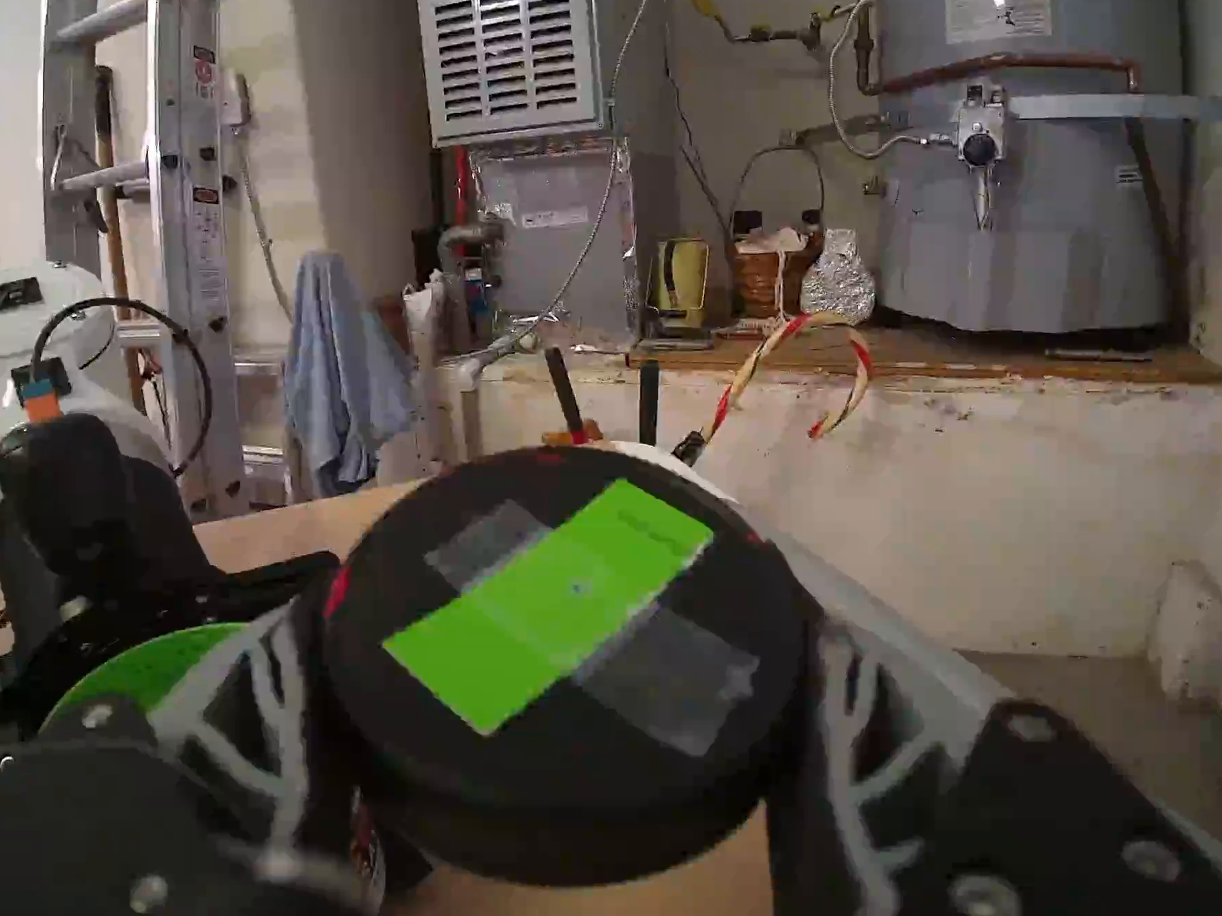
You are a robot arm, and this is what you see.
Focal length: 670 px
**Question:** For grasp planning: is the width of the black round lid more than 0.1 m? Write 1 for yes and 0 for no.
**Answer:** 0

**Question:** Which 3D move takes the green strip at <494, 648> to the black round lid at <604, 772>, stated as camera left/right, up/down and forward/back distances? Report lengths in m. Use signs: + is right and down and forward.
**Answer:** [+0.014, +0.009, -0.016]

